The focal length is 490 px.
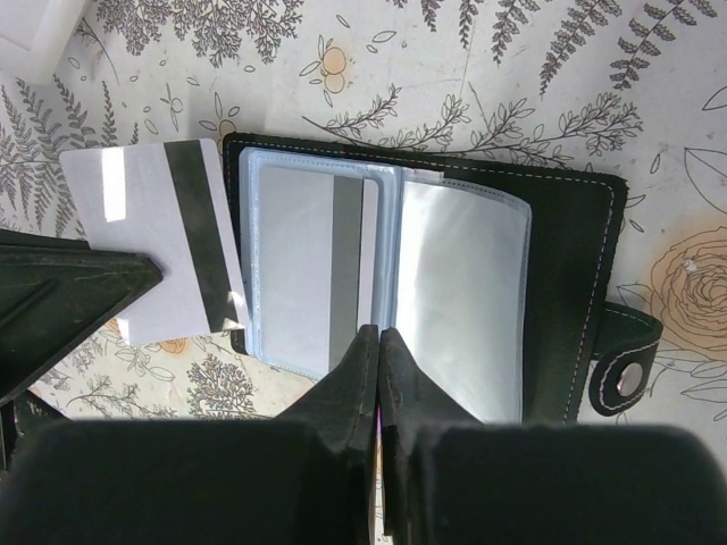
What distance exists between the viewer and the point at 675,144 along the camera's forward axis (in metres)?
0.141

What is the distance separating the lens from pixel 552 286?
0.162m

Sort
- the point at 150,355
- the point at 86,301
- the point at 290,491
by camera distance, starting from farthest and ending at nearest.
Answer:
the point at 150,355
the point at 86,301
the point at 290,491

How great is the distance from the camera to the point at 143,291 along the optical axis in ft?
0.653

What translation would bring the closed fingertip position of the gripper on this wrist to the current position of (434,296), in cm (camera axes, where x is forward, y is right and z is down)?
(3.1, 2.1, -1.1)

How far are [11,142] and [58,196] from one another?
4.7 cm

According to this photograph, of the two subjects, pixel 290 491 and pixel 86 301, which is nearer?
pixel 290 491

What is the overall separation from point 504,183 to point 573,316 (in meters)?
0.050

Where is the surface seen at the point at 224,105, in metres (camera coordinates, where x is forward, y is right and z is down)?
(0.216, -0.060, -0.073)

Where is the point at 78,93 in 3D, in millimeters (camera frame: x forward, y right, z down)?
(259, -147, -92)

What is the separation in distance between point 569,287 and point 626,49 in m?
0.074

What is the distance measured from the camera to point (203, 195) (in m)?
0.193

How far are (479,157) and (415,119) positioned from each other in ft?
0.090

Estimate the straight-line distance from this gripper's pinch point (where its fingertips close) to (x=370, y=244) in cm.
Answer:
4.8

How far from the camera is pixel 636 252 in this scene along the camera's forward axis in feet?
0.501

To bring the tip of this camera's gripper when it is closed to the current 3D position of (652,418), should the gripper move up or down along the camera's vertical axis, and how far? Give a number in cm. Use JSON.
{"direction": "down", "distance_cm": 3.0}

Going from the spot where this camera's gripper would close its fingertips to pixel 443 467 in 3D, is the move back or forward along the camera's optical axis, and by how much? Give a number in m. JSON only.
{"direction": "back", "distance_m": 0.118}

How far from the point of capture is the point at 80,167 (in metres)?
0.178

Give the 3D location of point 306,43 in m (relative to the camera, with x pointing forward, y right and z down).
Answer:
(0.190, -0.022, -0.088)

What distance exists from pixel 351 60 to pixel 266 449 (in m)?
0.175

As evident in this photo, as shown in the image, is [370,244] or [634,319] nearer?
[634,319]

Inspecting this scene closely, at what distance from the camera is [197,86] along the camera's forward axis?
22.1 cm

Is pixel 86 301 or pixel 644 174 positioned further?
pixel 86 301

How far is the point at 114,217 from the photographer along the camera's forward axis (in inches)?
7.44

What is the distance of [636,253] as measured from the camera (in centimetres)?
15.3

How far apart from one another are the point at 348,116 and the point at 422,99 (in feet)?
0.101

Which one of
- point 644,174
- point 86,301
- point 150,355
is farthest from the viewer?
point 150,355
